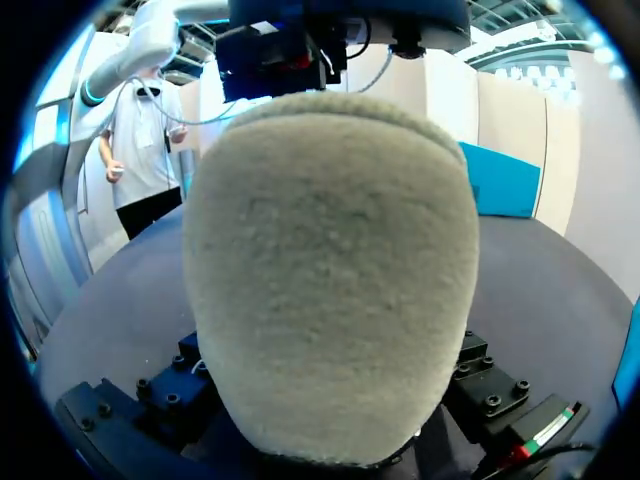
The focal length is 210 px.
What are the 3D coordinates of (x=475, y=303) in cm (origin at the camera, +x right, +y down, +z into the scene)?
(12.6, 5.1, 15.3)

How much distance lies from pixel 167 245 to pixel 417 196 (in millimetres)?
348

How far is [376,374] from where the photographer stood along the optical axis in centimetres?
4.2

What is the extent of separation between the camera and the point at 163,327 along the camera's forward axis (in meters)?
0.123

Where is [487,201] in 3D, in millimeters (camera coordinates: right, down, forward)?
(319, -93, 347)

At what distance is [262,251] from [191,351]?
0.211 feet

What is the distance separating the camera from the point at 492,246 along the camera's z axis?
244 millimetres

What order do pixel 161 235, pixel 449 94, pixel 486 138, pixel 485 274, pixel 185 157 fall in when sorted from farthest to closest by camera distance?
pixel 185 157 > pixel 486 138 > pixel 449 94 > pixel 161 235 > pixel 485 274

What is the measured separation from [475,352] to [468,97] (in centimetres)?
227.6

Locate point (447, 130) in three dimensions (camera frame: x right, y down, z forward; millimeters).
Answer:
(976, -995, 1424)

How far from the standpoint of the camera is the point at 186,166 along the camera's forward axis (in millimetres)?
1801

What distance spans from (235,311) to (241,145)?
3.6 cm

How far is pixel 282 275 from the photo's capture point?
0.040 metres

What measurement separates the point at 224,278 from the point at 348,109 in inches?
1.80

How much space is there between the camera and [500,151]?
1.453 meters

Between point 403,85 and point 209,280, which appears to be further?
point 403,85

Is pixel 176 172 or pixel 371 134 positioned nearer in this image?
pixel 371 134

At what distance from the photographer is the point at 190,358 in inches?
2.41

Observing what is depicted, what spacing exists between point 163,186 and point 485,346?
1130mm

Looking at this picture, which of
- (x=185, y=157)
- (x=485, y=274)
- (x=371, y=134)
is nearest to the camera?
(x=371, y=134)

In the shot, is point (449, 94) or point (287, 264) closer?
point (287, 264)

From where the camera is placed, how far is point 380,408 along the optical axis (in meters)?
0.042

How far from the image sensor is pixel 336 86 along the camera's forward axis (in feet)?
4.949
